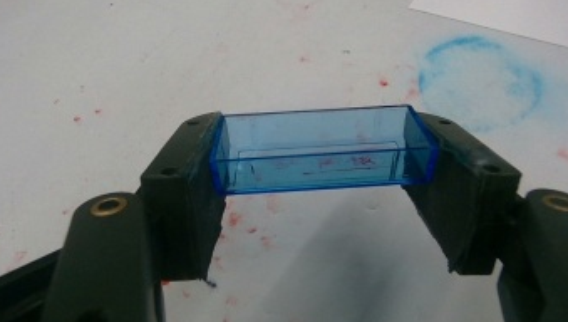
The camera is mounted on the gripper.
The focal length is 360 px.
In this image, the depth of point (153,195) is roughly 0.07 m.
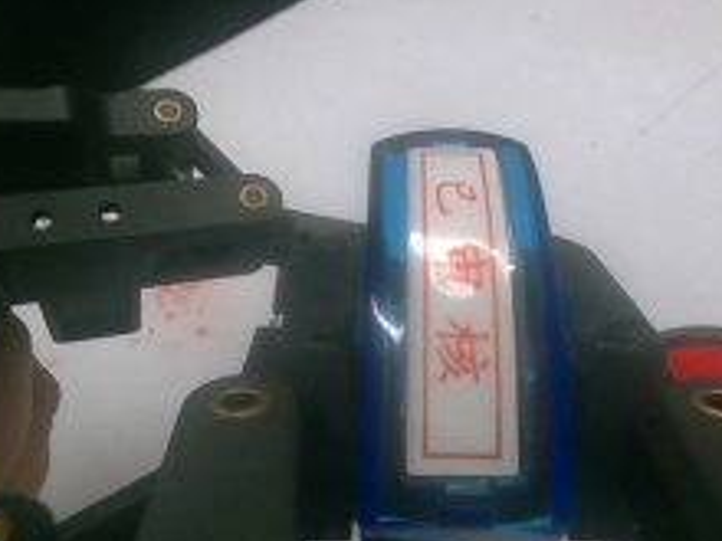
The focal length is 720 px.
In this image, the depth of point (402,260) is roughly 0.09 m.
